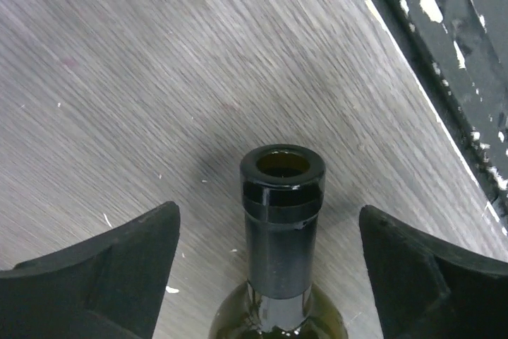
How far must the fingertips go to be at the bottle? (in centimetres) Just the number.
4.5
